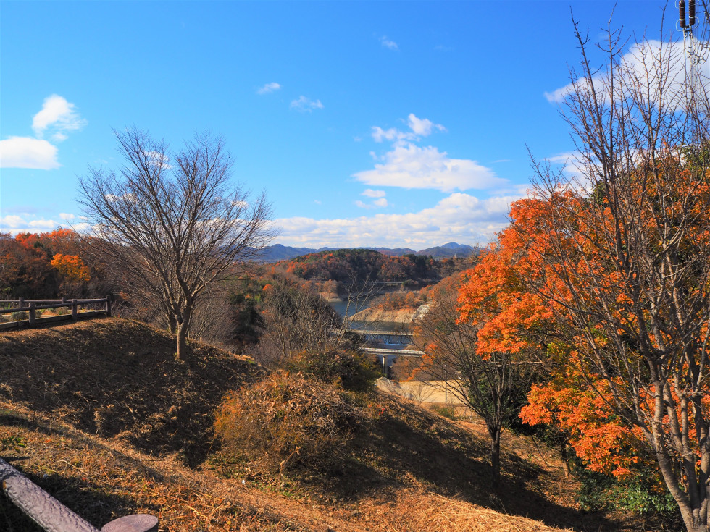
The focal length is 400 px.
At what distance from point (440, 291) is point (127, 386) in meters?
15.9

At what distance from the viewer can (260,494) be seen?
24.7 ft

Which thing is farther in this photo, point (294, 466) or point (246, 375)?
point (246, 375)

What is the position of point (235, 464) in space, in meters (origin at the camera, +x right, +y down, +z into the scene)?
(-2.65, 4.38, 8.82)

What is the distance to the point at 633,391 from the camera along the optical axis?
4398 millimetres

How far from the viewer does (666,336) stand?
4.23 metres

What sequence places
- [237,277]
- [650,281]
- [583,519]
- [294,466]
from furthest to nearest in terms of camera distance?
[237,277] > [583,519] > [294,466] > [650,281]

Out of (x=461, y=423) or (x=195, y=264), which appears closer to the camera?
(x=195, y=264)

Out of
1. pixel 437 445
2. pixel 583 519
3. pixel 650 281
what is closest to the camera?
pixel 650 281

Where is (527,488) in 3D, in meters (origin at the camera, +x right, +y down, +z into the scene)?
(5.27, 6.83, 12.24)

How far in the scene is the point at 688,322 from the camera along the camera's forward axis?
411cm

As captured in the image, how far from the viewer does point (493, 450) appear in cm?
1215

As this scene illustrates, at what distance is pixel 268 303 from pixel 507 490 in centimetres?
2386

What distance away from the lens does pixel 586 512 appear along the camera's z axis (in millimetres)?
10922

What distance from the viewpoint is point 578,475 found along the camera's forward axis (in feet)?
38.5

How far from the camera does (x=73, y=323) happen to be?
41.0 feet

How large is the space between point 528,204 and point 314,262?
49039 millimetres

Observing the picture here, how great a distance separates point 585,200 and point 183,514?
18.9ft

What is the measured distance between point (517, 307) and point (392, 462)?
203 inches

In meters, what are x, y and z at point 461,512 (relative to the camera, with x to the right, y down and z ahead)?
(1.92, 4.42, 7.18)

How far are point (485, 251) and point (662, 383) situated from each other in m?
10.0

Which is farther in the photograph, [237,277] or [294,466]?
[237,277]

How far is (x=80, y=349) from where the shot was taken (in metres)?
11.0
